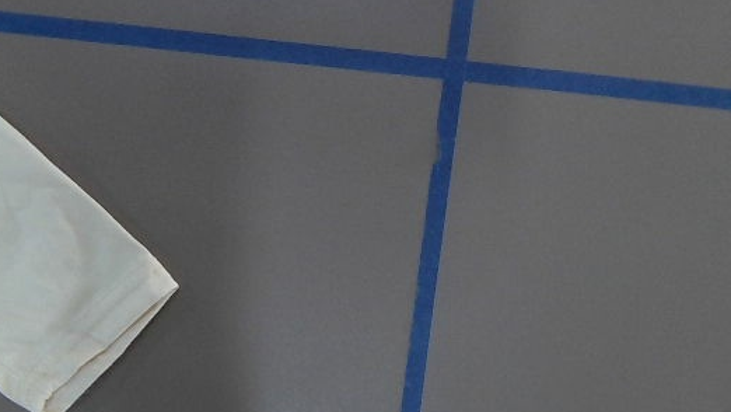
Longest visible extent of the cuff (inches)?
approximately 3.9 in
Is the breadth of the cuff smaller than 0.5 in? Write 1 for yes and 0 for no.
0
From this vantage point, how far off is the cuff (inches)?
approximately 12.7 in
